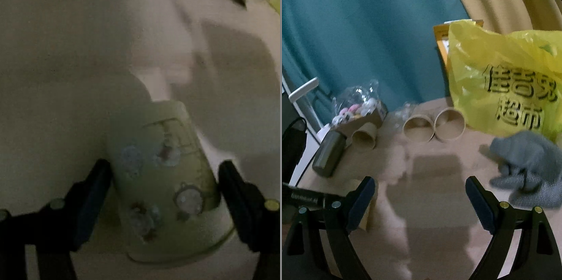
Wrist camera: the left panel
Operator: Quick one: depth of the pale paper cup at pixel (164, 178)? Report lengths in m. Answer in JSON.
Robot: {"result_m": 0.095}
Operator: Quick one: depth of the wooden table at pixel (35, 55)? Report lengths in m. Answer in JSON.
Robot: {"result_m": 0.146}
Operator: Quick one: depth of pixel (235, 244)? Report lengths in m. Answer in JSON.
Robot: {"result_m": 0.175}
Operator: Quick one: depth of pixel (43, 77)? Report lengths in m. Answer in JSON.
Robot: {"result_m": 0.147}
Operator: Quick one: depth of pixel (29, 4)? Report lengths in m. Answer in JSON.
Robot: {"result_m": 0.145}
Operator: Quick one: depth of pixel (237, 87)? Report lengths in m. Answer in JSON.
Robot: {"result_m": 0.189}
